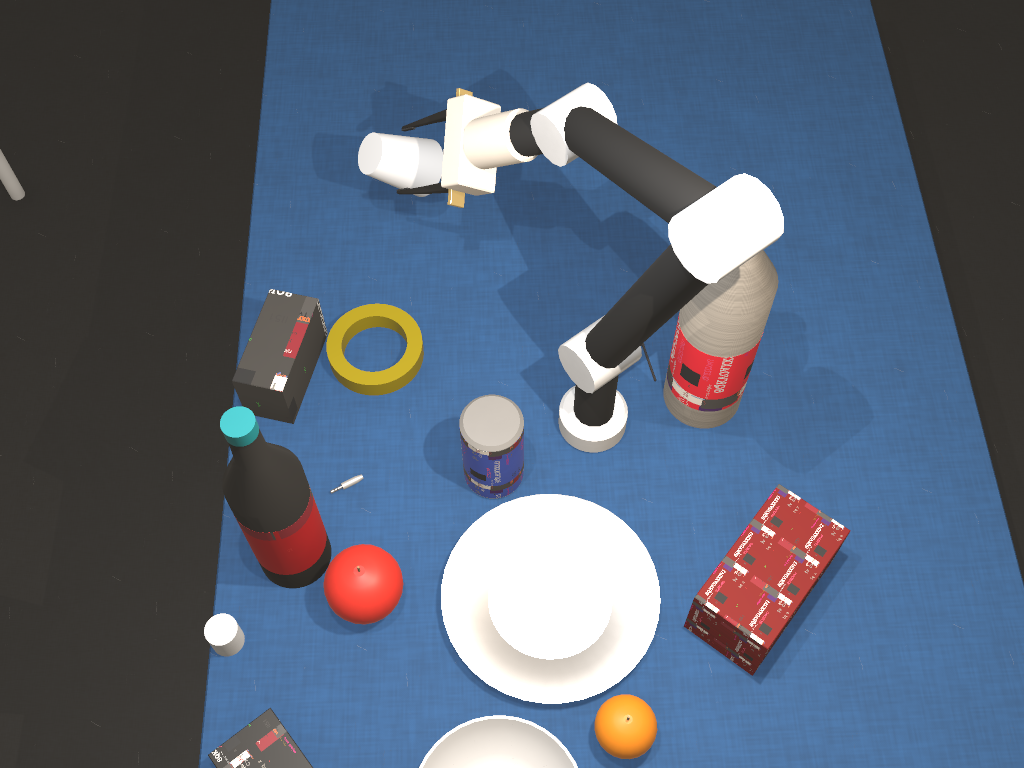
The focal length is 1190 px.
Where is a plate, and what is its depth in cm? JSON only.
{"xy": [550, 598], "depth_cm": 123.7}
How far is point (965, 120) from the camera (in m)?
2.44
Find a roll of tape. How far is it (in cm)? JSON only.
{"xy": [371, 320], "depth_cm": 139.7}
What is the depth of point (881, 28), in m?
2.57
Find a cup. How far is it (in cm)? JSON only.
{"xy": [401, 160], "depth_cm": 134.5}
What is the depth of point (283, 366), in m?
1.30
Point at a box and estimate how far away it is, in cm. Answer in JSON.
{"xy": [281, 356], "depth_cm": 130.2}
